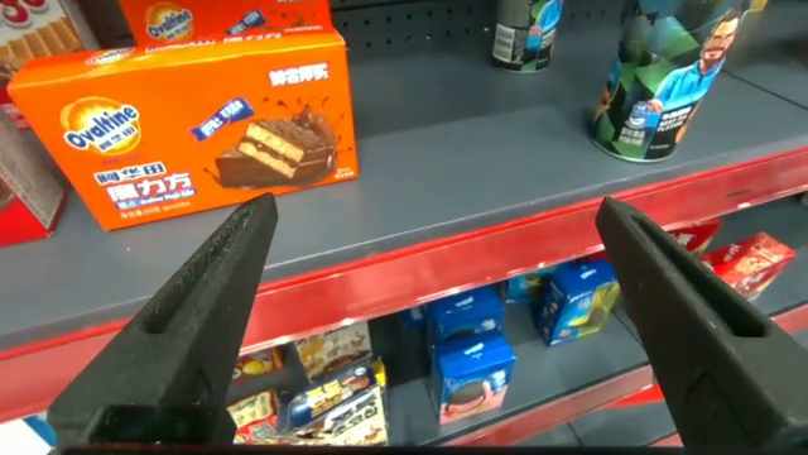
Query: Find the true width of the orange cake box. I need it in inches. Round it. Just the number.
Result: 4
